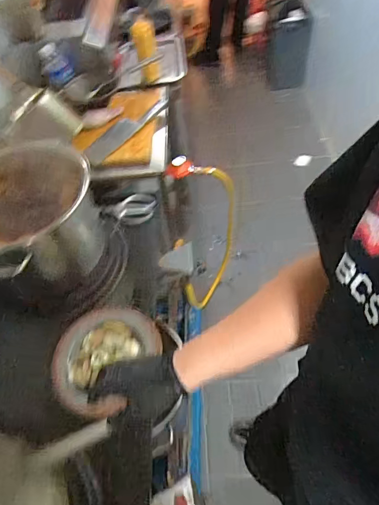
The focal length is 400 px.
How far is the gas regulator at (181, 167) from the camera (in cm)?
142.3
